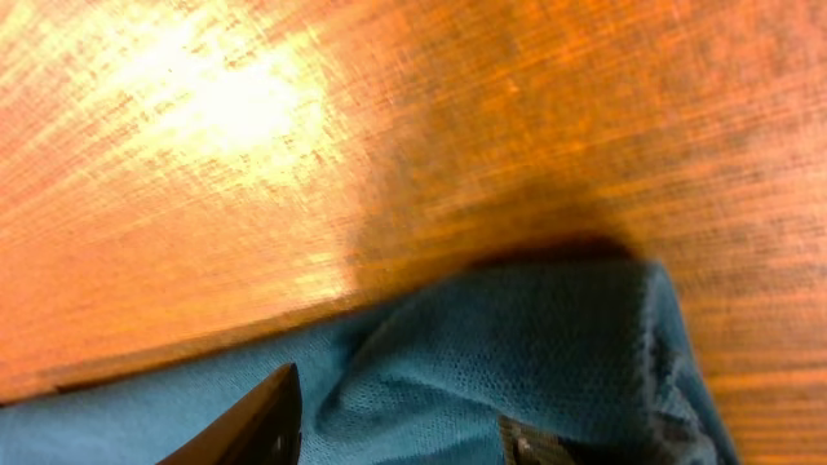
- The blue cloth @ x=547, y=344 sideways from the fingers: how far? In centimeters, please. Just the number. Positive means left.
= -2.4
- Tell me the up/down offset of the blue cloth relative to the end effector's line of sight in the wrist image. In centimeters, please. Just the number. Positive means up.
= 2.4
